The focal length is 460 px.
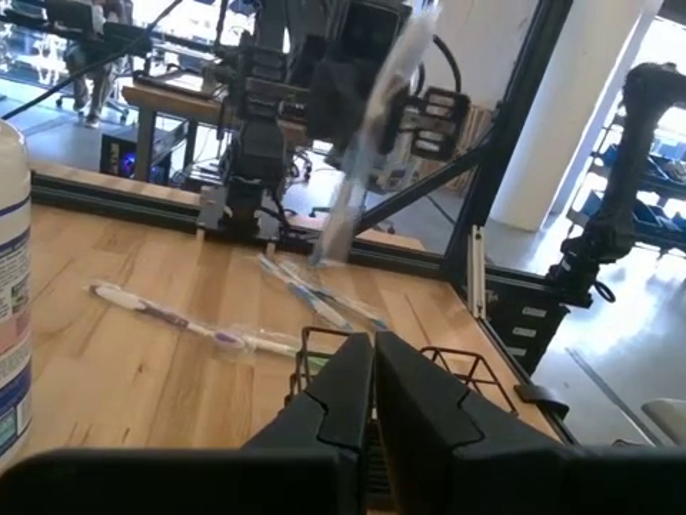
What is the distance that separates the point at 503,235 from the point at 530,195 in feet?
1.476

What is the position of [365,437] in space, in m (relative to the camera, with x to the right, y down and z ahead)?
(0.003, 0.024, 0.062)

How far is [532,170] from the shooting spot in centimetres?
404.2

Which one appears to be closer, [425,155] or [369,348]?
[369,348]

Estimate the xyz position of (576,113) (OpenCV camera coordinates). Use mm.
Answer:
(1945, -1196, 3883)

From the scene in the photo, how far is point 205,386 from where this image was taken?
410 mm

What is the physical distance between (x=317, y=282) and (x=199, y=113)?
136.6cm

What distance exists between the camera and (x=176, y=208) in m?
0.726

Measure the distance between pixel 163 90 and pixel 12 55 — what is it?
2.757 m

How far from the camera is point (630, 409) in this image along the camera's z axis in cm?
220.8

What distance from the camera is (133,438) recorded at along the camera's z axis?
1.120 ft

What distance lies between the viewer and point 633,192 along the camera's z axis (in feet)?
2.480

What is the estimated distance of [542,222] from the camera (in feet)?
14.035

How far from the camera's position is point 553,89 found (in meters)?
3.813

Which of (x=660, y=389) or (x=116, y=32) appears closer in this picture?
(x=660, y=389)

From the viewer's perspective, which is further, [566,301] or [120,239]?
[566,301]

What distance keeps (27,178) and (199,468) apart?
27.7 centimetres
